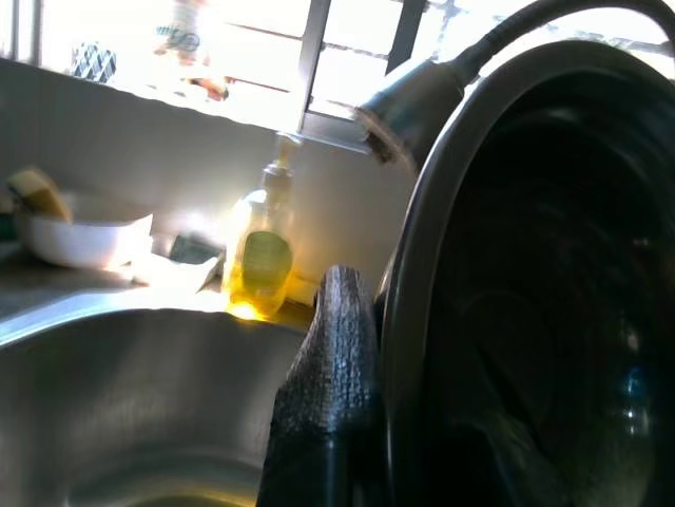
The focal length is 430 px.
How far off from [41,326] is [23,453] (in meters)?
0.10

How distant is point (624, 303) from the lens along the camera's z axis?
15.4cm

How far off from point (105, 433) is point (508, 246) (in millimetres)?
421

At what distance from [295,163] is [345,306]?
0.42 m

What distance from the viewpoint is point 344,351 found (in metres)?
0.07

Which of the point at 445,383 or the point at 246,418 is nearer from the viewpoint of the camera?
the point at 445,383

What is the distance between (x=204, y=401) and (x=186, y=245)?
0.18 metres

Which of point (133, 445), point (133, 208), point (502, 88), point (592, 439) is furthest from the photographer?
point (133, 208)

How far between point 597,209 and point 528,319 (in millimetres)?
45

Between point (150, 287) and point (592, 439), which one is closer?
point (592, 439)

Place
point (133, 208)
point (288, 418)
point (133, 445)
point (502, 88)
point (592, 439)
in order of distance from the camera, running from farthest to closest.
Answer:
point (133, 208)
point (133, 445)
point (592, 439)
point (502, 88)
point (288, 418)

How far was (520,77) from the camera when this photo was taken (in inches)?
3.46

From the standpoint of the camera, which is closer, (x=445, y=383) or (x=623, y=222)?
(x=445, y=383)

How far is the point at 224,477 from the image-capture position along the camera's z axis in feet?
1.49

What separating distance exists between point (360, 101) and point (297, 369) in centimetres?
17.6

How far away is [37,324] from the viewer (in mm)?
341

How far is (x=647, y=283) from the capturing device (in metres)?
0.15

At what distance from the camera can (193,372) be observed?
442 mm

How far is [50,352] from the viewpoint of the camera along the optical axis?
34.2 centimetres

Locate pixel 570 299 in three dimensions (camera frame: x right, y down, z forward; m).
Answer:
(0.083, 0.018, 0.154)

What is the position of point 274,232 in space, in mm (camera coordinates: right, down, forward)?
(-65, -15, 427)

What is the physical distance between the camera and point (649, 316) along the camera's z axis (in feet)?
0.50

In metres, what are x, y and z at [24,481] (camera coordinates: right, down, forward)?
(-0.262, 0.193, 0.355)
